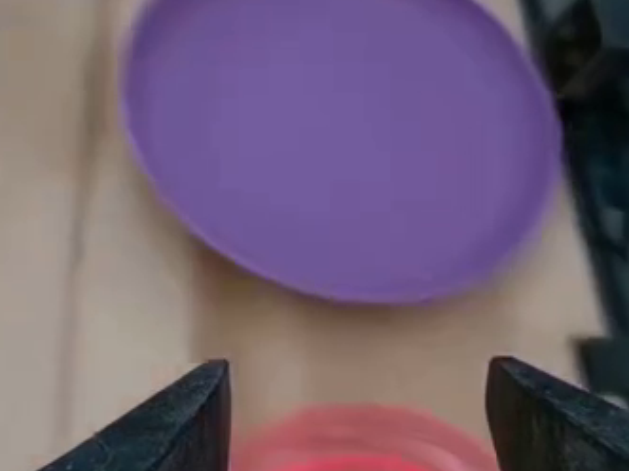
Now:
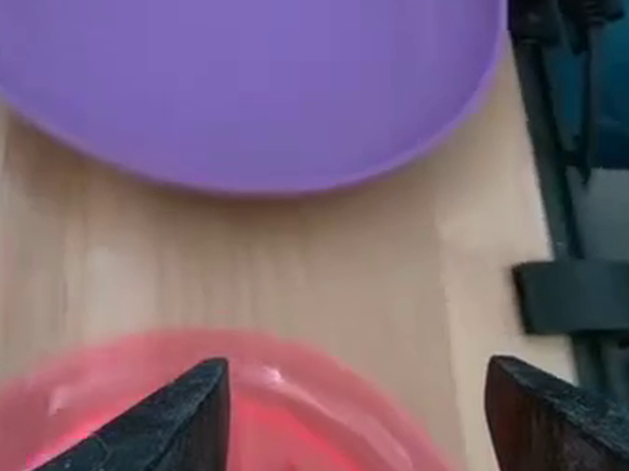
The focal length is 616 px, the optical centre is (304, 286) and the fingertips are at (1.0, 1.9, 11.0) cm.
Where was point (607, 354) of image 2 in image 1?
out of view
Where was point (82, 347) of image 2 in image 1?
[255, 423]
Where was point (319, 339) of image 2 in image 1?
[429, 409]
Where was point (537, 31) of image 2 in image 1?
[578, 142]
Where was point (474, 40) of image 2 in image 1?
[533, 161]
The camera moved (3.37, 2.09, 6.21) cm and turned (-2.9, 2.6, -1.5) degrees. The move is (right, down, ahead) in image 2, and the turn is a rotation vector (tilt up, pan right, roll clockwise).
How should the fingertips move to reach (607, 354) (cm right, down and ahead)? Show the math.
Match in image 1: out of view, so can't triangulate
Depth ~ 21.3 cm
Right of the camera = (x - centre x) * depth / focal length = (607 - 304) * 21.3 / 616 = 10.5 cm
Down from the camera = (y - centre y) * depth / focal length = (354 - 286) * 21.3 / 616 = 2.4 cm
From the fingertips = (right, down, depth) - fingertips = (10.5, 2.4, 21.3) - (1.0, 1.9, 11.0) = (9.5, 0.5, 10.3) cm
Between the fingers? no
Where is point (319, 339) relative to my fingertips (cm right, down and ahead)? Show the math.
Match in image 1: (429, 409)
Lens distortion: small
Corrected for the turn = (429, 409) rotated by (2.9, -2.6, 1.5) degrees = (396, 379)
Shift in x = 396 - 319 = 77 px
Pixels from centre = 396 - 304 = 92 px
Depth = (focal length * move right - pixels from centre * move ahead) / shift = (616 * 3.37 - 92 * 6.21) / 77 = (2075.92 - 571.32) / 77 = 1504.6 / 77 = 19.5 cm
Right of the camera = (x - centre x) * depth / focal length = (319 - 304) * 19.5 / 616 = 0.5 cm
Down from the camera = (y - centre y) * depth / focal length = (339 - 286) * 19.5 / 616 = 1.7 cm
From the fingertips = (right, down, depth) - fingertips = (0.5, 1.7, 19.5) - (1.0, 1.9, 11.0) = (-0.5, -0.2, 8.5) cm
Between the fingers? no
